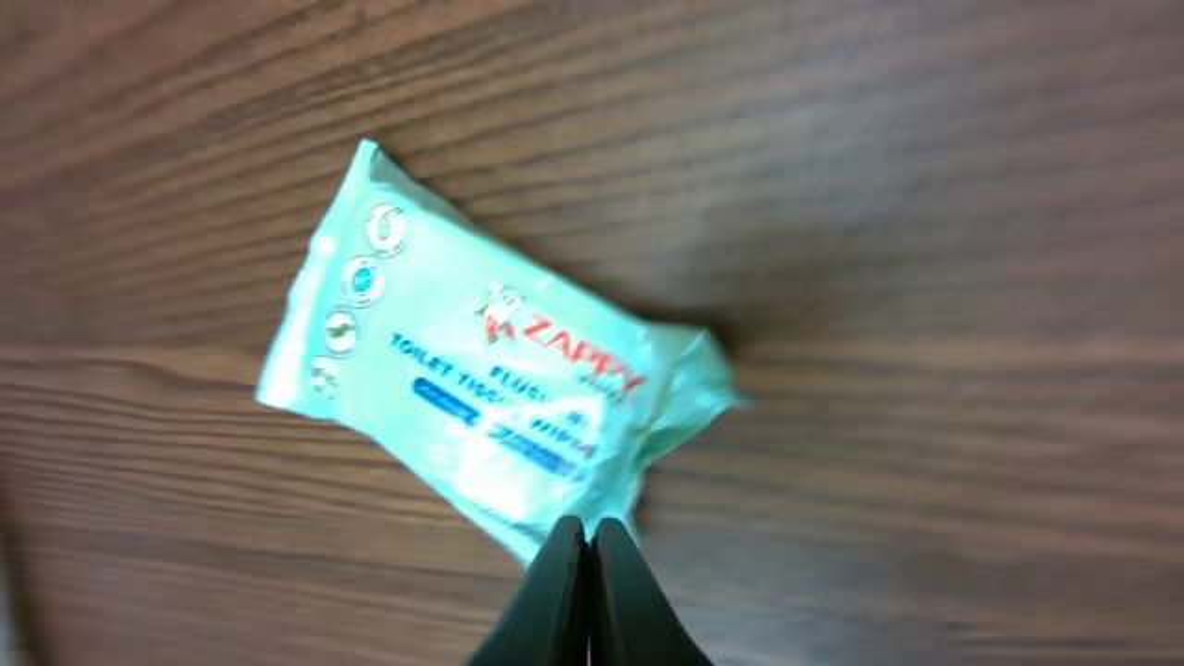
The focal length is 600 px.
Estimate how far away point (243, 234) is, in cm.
20.0
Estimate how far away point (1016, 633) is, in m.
0.150
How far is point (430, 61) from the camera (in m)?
0.177
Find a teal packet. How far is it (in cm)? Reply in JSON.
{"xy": [520, 389], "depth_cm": 14.8}
